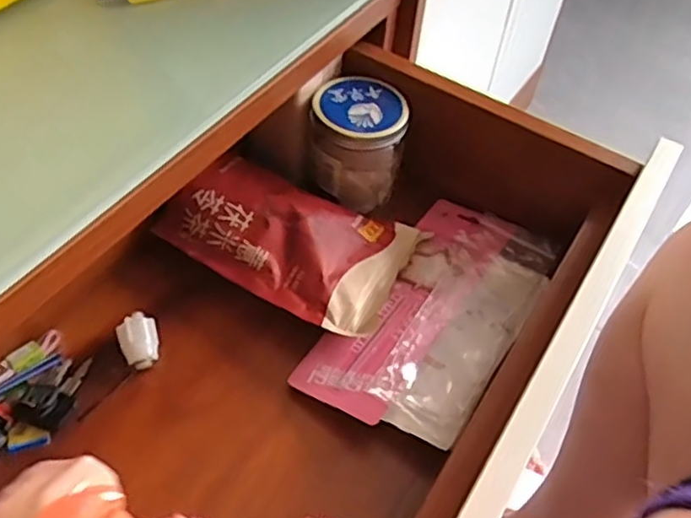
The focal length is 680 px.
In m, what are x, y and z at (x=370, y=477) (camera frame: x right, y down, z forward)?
(0.018, 0.159, 0.491)

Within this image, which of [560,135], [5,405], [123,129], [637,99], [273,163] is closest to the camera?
[5,405]

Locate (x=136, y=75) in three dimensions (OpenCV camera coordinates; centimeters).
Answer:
(-20.7, -18.1, 66.9)

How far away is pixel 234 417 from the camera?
0.493m

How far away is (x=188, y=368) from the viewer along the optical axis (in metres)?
0.513

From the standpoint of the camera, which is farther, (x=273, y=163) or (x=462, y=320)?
(x=273, y=163)

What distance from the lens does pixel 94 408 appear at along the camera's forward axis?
0.484m

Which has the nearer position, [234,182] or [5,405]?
[5,405]

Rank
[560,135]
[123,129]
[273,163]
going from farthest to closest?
[123,129], [273,163], [560,135]

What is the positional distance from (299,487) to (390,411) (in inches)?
3.44

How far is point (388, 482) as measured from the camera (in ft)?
1.607

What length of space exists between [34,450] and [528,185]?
0.438 metres

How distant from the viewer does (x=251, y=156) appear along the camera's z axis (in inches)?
24.01

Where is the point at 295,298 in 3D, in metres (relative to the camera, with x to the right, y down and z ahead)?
(-0.038, 0.030, 0.521)

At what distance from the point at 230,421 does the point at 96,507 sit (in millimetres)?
250

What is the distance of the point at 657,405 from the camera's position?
532 mm

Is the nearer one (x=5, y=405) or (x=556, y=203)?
(x=5, y=405)

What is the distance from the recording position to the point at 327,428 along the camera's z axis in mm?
499

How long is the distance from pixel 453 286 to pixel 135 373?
25.7 cm

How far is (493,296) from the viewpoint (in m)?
0.550

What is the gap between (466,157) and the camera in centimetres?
60.3

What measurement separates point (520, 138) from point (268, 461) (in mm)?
322

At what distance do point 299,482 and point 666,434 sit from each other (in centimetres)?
29.3
